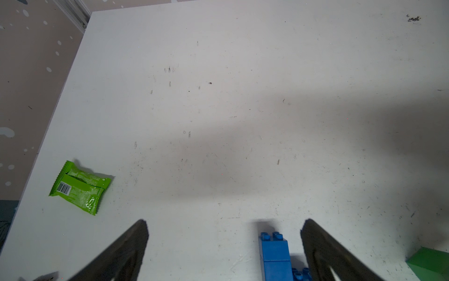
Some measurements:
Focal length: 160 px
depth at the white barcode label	25 centimeters
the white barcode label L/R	left
